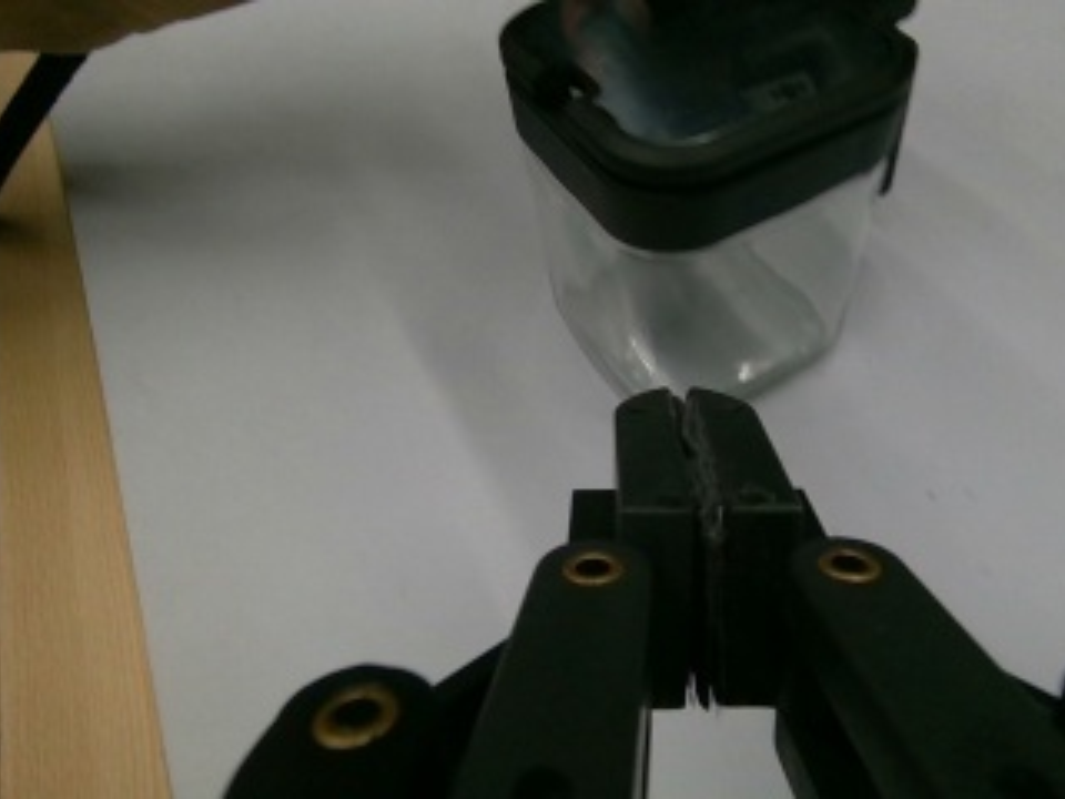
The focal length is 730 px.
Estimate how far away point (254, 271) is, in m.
0.252
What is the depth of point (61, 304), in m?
0.251
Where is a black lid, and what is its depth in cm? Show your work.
Location: (703, 108)
Opposite edges: (517, 124), (900, 124)
Size in pixels = 900 - 517 = 383 px
Physical size ~ 8.4 cm
Distance from the camera = focal length * physical size / size in pixels = 730 * 8.4 / 383 = 16.0 cm
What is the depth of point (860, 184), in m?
0.159
